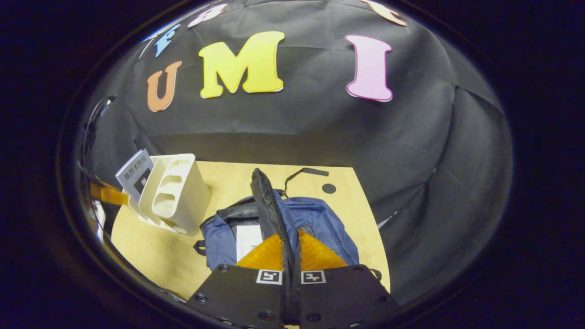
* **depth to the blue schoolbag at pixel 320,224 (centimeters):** 39.0
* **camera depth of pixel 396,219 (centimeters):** 74.0
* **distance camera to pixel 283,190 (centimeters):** 56.7
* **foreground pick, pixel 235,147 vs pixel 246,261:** pixel 246,261
